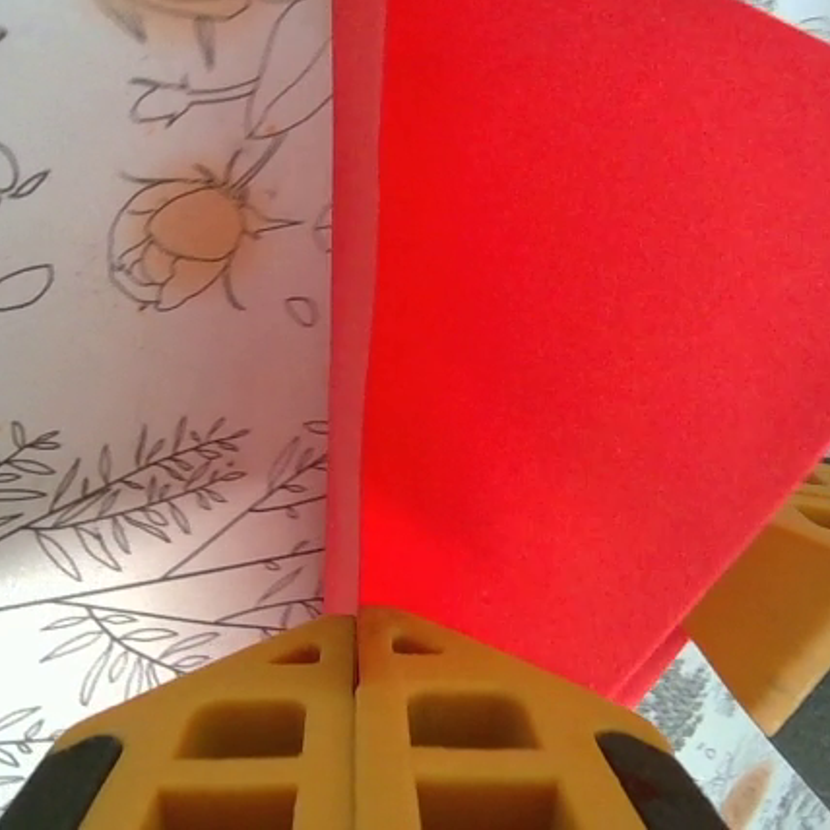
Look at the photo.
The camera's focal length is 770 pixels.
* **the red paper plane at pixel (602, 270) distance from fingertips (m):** 0.06
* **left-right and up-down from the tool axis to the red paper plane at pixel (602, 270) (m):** 0.03 right, then 0.04 up
